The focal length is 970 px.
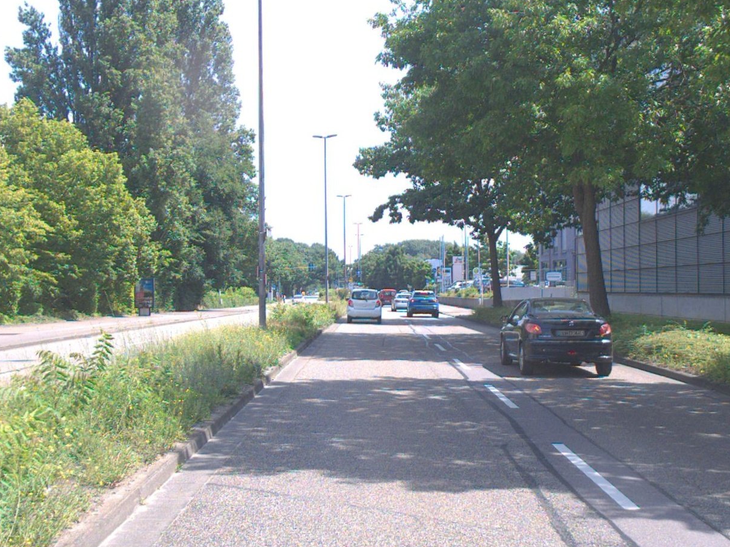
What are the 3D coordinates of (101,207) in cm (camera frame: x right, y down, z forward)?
(-1329, -318, 4906)

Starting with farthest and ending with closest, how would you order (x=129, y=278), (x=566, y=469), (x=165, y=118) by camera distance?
(x=165, y=118)
(x=129, y=278)
(x=566, y=469)

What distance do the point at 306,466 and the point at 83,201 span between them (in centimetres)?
4287

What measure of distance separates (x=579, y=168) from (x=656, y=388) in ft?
34.3

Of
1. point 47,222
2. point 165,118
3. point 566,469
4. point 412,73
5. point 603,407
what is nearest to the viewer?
point 566,469

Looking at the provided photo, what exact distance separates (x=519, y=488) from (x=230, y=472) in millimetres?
2473

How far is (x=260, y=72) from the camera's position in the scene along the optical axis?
23.6 m

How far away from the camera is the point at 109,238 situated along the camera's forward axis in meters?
50.7

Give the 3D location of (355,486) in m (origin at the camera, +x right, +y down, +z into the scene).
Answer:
(-0.08, 1.66, 7.92)

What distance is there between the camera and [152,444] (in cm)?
836

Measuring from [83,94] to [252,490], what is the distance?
239 feet

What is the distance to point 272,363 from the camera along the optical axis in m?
17.2

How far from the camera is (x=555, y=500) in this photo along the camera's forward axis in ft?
24.5

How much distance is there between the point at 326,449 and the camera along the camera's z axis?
9.77m

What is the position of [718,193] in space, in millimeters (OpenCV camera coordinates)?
(10098, -2162, 27735)

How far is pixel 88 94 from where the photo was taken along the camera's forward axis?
76.0 metres

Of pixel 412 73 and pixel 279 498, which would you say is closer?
pixel 279 498

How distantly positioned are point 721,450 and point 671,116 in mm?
13916

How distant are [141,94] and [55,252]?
28.7 meters

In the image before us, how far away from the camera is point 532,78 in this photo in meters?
22.2

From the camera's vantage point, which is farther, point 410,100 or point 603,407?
point 410,100

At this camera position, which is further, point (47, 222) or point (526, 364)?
point (47, 222)

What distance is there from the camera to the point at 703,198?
2875 cm
